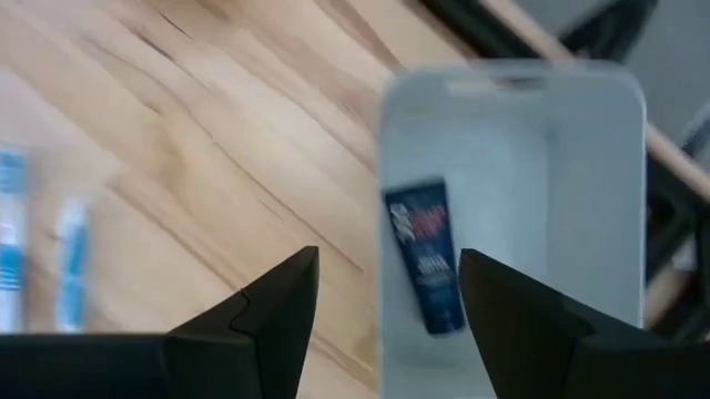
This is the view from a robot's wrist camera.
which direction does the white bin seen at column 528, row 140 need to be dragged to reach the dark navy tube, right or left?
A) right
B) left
B) left

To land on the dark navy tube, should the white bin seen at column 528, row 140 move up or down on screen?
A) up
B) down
B) down

